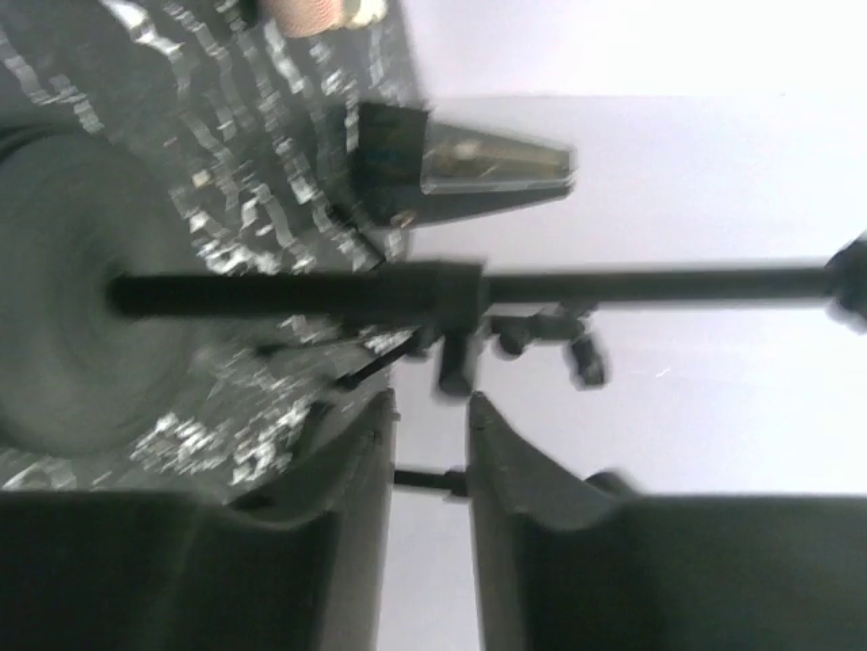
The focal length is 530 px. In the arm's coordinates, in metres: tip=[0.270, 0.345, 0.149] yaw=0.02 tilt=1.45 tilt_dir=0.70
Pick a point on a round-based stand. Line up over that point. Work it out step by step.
Round-based stand: at (88, 373)
Where the gripper would land: (20, 378)
Error right in the image ≈ 0.023 m
Error up in the image ≈ -0.004 m
Image right, in the arm's axes = (cos(yaw), sin(yaw)) = (cos(0.02), sin(0.02)) = (1.000, 0.020)
Image up, in the arm's axes = (-sin(yaw), cos(yaw)) = (-0.020, 1.000)
Move = error right × image right + error up × image up = 0.023 × (1.000, 0.020) + (-0.004) × (-0.020, 1.000) = (0.023, -0.004) m
New position = tip + move = (0.270, 0.345) + (0.023, -0.004) = (0.293, 0.341) m
Distance to move = √(0.023² + (-0.004)²) = 0.023 m
Lined up before moving (within 0.02 m)? 0.023 ≥ 0.02, so no
